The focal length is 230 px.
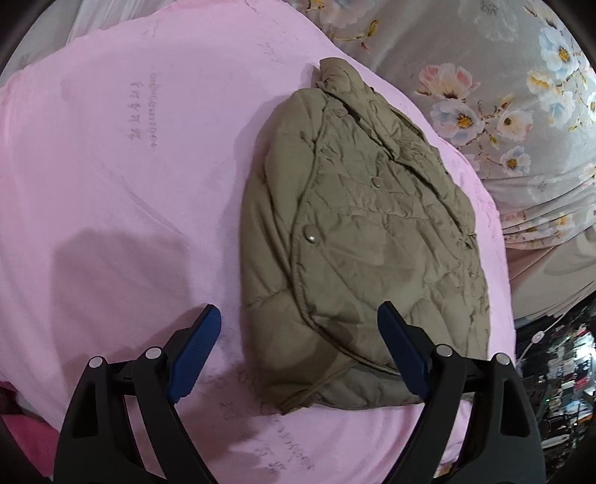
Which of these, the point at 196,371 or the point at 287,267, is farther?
the point at 287,267

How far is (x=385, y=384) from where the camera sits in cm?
13.1

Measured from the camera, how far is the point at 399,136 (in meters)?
0.334

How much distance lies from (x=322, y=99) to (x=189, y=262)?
0.251 meters

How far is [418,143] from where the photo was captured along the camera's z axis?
13.36 inches

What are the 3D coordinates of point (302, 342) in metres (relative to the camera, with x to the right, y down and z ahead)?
(0.003, 0.056, 0.120)

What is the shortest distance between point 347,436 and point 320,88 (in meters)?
0.396

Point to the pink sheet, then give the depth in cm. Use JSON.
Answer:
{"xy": [112, 186], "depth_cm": 11.6}

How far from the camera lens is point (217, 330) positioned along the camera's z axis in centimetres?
10.6

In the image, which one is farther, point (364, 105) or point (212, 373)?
point (364, 105)

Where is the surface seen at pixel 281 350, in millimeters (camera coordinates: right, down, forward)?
(-9, 59, 115)

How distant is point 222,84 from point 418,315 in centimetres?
31.8

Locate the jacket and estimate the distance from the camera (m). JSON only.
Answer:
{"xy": [365, 238], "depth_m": 0.176}

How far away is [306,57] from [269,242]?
0.455 metres

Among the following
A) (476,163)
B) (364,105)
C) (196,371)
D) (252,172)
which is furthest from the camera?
(476,163)

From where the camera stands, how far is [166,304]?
0.113 m

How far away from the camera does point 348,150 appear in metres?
0.235

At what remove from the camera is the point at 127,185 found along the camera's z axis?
12.3 cm

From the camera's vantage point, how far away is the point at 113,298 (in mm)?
95
